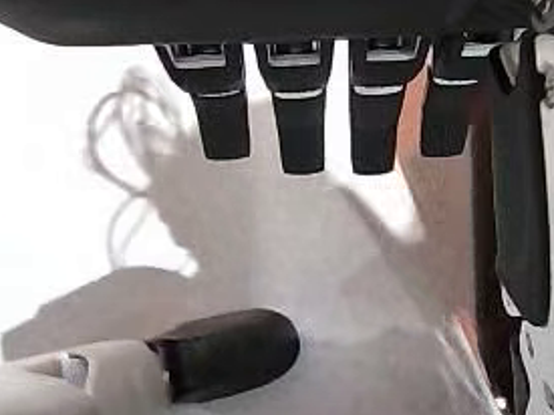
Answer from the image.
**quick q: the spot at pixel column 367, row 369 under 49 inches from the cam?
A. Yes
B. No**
A.

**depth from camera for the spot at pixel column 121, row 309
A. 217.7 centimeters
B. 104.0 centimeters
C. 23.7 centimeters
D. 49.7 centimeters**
D.

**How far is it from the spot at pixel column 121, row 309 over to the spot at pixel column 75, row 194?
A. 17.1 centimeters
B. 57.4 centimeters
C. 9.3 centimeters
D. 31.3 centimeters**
C.

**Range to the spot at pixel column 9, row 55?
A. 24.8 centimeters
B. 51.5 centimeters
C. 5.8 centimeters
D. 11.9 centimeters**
B.

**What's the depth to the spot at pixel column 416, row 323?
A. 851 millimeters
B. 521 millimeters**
B.

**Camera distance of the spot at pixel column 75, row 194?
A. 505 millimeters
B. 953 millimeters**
A.

